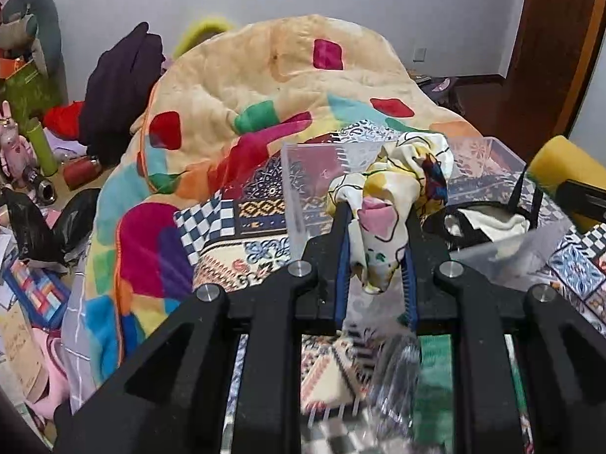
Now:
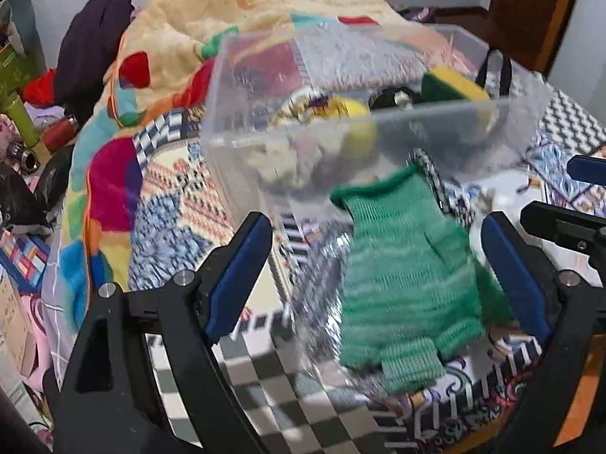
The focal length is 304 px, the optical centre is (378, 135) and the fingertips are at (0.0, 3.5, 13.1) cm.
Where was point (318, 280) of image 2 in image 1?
[389, 381]
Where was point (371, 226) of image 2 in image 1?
[436, 346]
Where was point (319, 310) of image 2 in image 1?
[390, 404]
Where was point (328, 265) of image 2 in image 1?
[396, 370]
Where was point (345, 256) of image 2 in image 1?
[411, 364]
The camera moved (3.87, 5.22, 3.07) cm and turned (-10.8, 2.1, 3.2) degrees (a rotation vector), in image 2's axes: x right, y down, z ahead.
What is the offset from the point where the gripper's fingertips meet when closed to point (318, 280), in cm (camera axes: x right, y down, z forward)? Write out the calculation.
Same point in image 1: (389, 381)
Lens distortion: too large to triangulate
Depth ~ 13.7 cm
Right of the camera ~ -3.0 cm
Down from the camera ~ 7.2 cm
Offset = (right, down, depth) - fingertips = (-3.0, 7.2, 13.7) - (0.0, 3.5, 13.1) = (-3.0, 3.7, 0.6) cm
Between the fingers? no
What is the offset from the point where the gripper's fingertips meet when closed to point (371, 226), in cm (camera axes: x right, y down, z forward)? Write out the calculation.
Same point in image 1: (436, 346)
Lens distortion: too large to triangulate
Depth ~ 13.9 cm
Right of the camera = (x - centre x) * depth / focal length = (371 - 378) * 13.9 / 304 = -0.3 cm
Down from the camera = (y - centre y) * depth / focal length = (226 - 135) * 13.9 / 304 = 4.2 cm
Offset = (right, down, depth) - fingertips = (-0.3, 4.2, 13.9) - (0.0, 3.5, 13.1) = (-0.3, 0.7, 0.8) cm
Between the fingers? maybe
